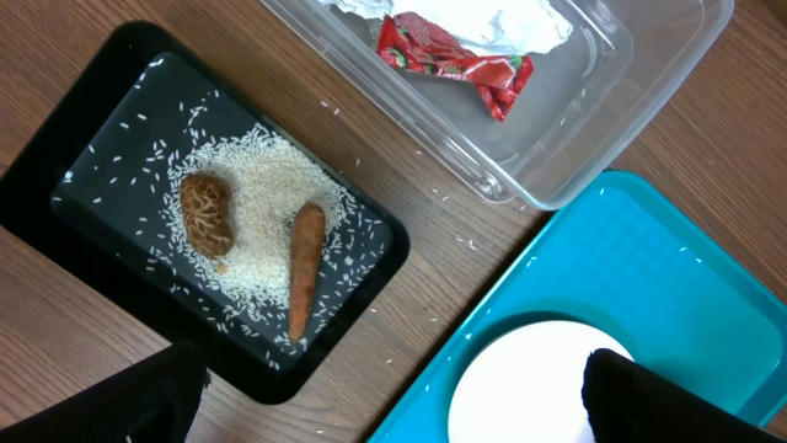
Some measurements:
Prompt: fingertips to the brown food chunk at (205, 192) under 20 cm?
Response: No

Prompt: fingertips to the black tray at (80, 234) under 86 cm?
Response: Yes

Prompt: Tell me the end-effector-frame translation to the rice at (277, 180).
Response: Left: 9.8 cm, down: 4.3 cm and forward: 24.5 cm

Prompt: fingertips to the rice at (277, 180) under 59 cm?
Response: Yes

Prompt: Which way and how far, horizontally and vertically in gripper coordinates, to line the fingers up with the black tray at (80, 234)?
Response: Left: 26.1 cm and down: 8.1 cm

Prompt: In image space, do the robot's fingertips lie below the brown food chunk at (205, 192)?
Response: Yes

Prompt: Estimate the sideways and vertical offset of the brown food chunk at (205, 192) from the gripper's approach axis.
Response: Left: 14.6 cm and down: 4.3 cm

